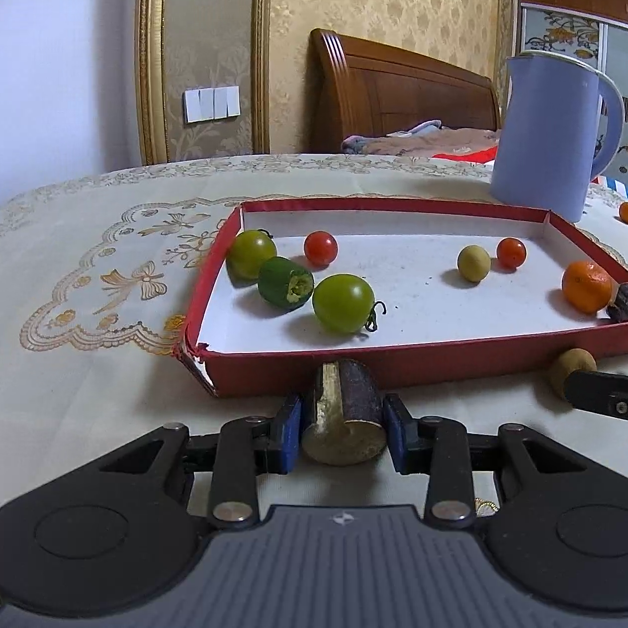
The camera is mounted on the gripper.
Question: If this photo were mirrored horizontally, would the yellowish round fruit at <474, 260> appear to the right or left of the green tomato at <253, 247>?
Answer: left

Question: If a robot sorting these two by position mixed up its rule and ordered them left-to-right instead of right-to-left, which comes first, the red cherry tomato at <319, 245> or the yellowish round fruit at <474, 260>?
Answer: the red cherry tomato

